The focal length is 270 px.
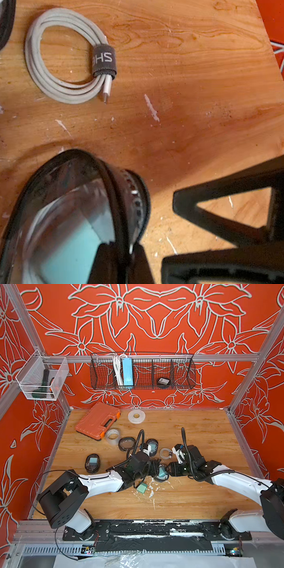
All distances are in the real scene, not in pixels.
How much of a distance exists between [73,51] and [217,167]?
19.7 centimetres

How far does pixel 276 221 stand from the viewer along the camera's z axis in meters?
0.177

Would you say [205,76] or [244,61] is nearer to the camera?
[205,76]

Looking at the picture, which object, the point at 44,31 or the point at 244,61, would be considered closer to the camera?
the point at 44,31

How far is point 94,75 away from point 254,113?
28.2cm

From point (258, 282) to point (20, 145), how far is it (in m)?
0.143

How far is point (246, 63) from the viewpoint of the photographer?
16.62 inches

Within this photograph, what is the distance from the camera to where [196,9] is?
35.6cm

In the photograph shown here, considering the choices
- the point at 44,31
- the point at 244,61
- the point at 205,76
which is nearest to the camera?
the point at 44,31

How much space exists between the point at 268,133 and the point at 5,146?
1.236 feet

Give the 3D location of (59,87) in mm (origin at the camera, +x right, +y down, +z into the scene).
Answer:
(-59, -37, 184)

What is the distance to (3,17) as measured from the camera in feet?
0.463

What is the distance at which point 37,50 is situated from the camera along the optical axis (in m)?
0.179

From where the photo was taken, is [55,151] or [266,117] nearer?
[55,151]

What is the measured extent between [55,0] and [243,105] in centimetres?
28.4

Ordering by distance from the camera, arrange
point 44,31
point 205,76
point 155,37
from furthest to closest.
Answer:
point 205,76 → point 155,37 → point 44,31

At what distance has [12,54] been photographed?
174 millimetres

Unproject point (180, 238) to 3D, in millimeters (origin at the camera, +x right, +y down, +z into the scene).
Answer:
(33, 78, 249)

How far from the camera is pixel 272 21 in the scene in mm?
588

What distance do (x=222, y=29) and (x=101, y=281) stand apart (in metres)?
0.396

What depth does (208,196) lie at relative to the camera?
0.177 m

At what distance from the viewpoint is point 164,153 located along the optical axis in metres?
0.258

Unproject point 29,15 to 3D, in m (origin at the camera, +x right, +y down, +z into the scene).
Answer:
(-0.085, -0.089, 0.188)
